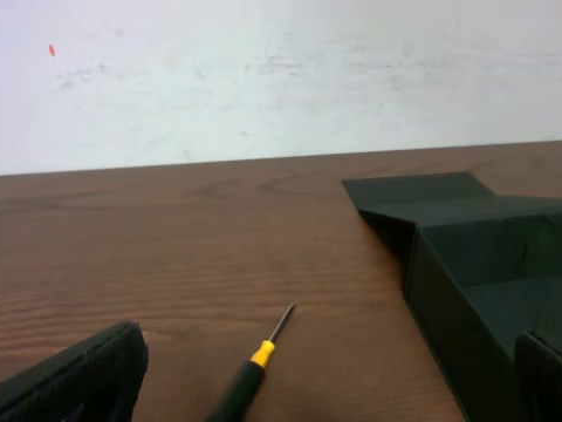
Left or right of the claw is the yellow-collared screwdriver? Answer in a sentence.
Aligning the TCP with the yellow-collared screwdriver requires a shift to the left.

How far forward until the jaws are level with the yellow-collared screwdriver, in m? Answer in a sentence.
Looking down the gripper's axis, the fingertips are behind the yellow-collared screwdriver by 0.093 m.

In the wrist cam view, is the yellow-collared screwdriver up or down from where the gripper points, and by how much, in m? Answer in a sentence.
To line the gripper up with the yellow-collared screwdriver in its own frame, it must move 0.145 m down.

